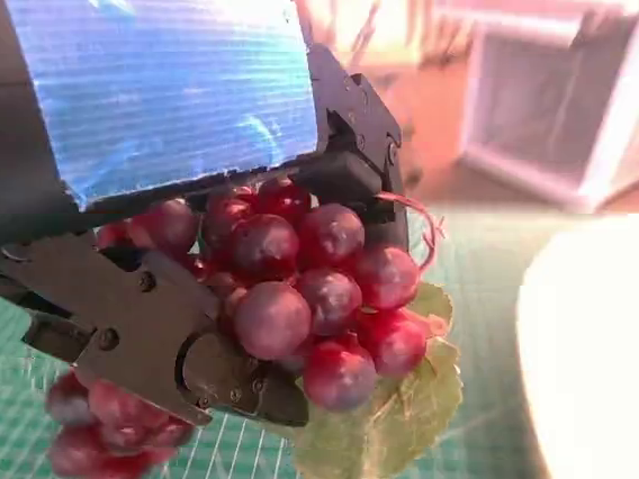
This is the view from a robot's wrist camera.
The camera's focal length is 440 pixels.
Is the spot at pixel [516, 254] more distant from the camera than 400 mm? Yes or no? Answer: No
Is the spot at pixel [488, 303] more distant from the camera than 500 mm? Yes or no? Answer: No
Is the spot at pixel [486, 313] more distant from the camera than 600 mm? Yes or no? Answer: No
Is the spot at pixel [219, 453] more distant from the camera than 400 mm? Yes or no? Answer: No
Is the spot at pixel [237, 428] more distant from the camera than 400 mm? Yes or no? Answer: No
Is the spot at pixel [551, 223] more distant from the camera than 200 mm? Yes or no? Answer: Yes
